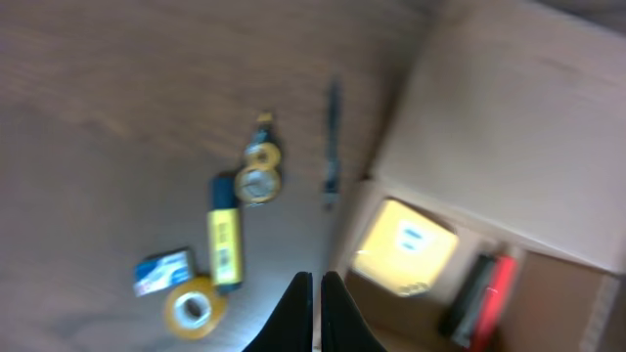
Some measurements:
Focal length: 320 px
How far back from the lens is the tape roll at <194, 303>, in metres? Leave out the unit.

0.32

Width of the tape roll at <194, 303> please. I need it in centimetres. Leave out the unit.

6

